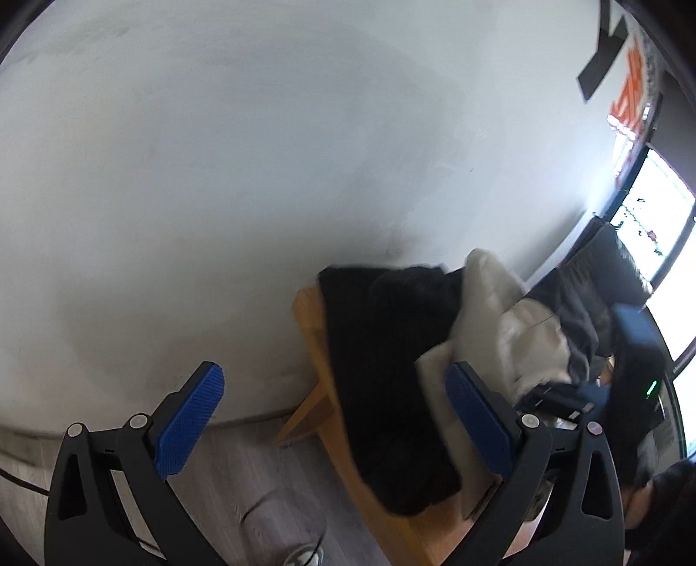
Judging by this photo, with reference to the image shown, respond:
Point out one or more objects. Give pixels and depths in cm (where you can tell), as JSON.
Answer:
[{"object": "black knitted garment", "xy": [383, 370]}, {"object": "bright window", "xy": [653, 227]}, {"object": "pale grey wall", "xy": [261, 153], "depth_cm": 22.4}, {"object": "wooden tabletop", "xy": [313, 331], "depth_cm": 34.3}]

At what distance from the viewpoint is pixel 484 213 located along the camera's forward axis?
462 millimetres

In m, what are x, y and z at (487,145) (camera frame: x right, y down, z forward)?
(0.231, -0.220, 0.317)

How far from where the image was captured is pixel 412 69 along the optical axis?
0.197 meters

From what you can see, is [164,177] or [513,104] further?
[513,104]

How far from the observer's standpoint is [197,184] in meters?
0.218

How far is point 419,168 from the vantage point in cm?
31.5

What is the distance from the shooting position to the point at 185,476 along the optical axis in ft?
1.996

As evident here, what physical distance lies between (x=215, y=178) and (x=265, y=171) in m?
0.050

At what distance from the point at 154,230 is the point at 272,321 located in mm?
260

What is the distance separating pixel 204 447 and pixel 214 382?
871mm

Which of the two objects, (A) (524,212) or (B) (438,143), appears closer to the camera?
(B) (438,143)

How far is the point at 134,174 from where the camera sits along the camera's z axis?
0.576 ft

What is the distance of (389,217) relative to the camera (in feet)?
1.207

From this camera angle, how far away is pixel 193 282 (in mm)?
309

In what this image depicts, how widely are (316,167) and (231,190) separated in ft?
0.298

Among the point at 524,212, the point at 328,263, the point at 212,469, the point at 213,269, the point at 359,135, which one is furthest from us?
the point at 212,469

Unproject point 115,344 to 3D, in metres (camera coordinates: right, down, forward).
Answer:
(-0.353, 0.087, 0.316)
